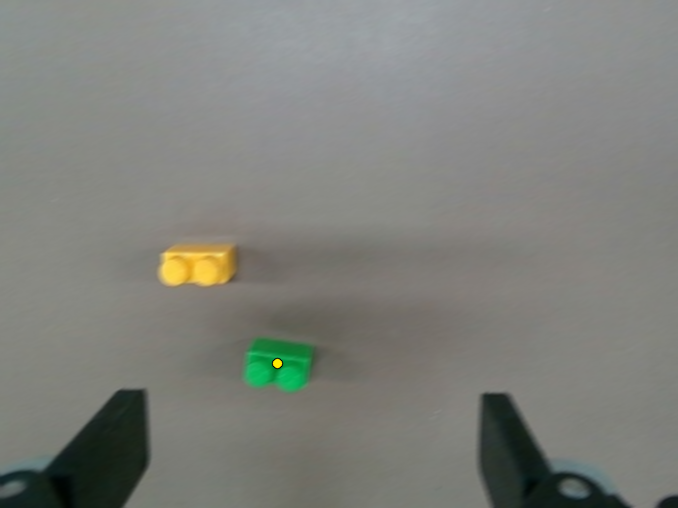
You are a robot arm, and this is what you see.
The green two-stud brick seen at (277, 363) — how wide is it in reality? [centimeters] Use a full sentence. The breadth of the green two-stud brick seen at (277, 363) is about 6.3 cm.
